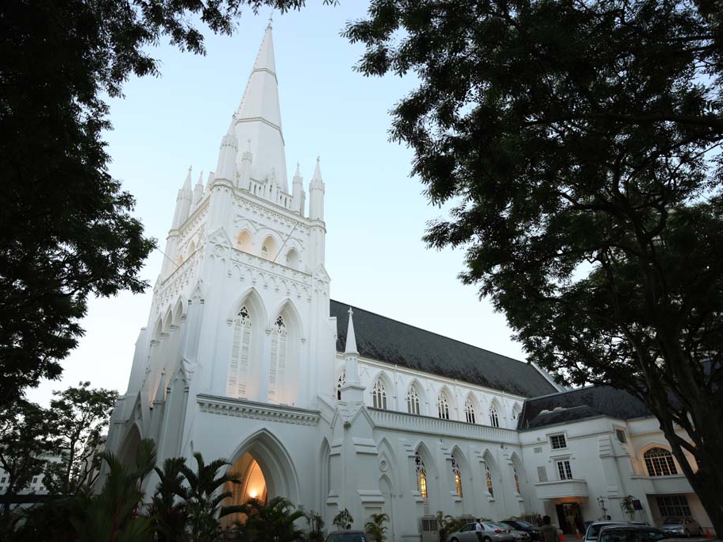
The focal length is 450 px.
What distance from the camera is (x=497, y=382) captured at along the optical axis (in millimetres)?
38217

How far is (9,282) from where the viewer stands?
41.4 ft

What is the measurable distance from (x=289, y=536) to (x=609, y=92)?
45.8ft

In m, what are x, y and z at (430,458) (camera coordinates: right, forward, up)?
(3.85, 25.15, -10.45)

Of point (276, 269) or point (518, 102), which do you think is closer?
point (518, 102)

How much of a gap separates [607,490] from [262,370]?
2126cm

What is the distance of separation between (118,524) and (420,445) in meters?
20.6

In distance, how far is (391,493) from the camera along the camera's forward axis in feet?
71.4

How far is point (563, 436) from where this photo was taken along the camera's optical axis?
2983 centimetres

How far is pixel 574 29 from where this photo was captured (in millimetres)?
6662

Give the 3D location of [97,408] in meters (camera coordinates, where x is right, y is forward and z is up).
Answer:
(-17.36, 29.58, -9.03)

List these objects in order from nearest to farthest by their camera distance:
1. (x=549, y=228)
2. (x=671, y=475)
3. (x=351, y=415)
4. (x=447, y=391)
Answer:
(x=549, y=228) → (x=351, y=415) → (x=671, y=475) → (x=447, y=391)

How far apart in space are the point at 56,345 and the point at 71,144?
916cm

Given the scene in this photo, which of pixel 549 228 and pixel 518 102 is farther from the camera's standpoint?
pixel 549 228

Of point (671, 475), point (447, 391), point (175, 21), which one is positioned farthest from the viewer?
point (447, 391)

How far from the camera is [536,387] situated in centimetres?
4345

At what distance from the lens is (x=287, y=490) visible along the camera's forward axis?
64.5ft

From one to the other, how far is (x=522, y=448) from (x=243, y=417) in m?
21.7

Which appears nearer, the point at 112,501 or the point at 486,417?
the point at 112,501

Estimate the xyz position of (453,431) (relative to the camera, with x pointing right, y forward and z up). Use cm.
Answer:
(557, 2733, -972)

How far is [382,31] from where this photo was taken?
7.56m

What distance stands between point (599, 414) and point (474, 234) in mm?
23178

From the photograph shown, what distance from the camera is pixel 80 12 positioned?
7028mm
